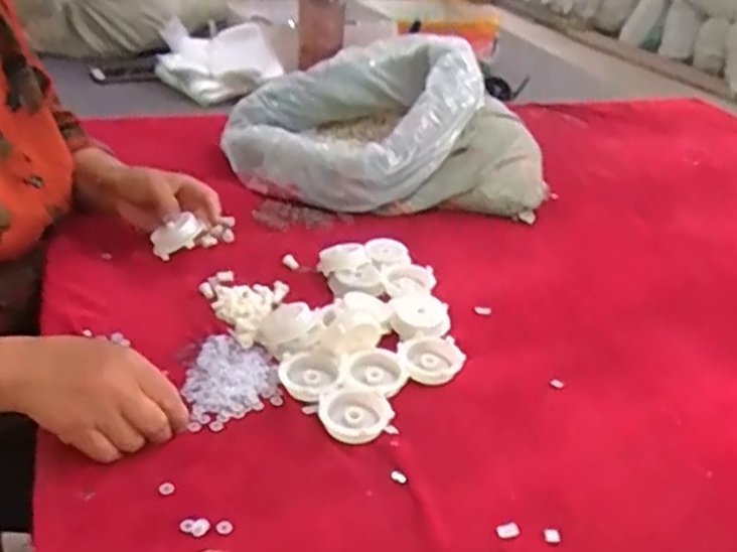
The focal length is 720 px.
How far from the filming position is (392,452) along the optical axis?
576mm

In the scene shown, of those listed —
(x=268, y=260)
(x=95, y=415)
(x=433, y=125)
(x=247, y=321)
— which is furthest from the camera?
(x=433, y=125)

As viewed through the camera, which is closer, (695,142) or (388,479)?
(388,479)

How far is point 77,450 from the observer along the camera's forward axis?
532 millimetres

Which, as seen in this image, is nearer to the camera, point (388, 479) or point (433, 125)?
point (388, 479)

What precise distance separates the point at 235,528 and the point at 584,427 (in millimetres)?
307

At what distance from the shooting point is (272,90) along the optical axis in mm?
1039

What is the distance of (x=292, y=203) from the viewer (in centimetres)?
90.0

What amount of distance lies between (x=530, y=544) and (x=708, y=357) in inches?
12.76

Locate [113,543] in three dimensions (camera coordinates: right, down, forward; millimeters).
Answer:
(-177, 185, 501)

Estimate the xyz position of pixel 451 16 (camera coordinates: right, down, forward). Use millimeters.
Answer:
(183, -570, 1593)

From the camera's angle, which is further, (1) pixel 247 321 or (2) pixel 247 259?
(2) pixel 247 259

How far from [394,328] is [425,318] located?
0.032 meters

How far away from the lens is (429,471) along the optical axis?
1.842ft

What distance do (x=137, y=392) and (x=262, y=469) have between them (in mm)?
108

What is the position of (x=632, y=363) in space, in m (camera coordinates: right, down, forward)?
(0.257, 0.085, 0.705)

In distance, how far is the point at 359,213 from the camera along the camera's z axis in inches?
35.05

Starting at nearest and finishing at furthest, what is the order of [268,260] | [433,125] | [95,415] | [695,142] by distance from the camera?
[95,415], [268,260], [433,125], [695,142]

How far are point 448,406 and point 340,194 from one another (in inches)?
13.69

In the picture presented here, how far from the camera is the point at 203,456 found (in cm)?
55.0

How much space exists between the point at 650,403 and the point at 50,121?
70.5 cm

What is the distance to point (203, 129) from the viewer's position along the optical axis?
1066 millimetres

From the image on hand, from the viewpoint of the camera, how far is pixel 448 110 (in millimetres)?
932
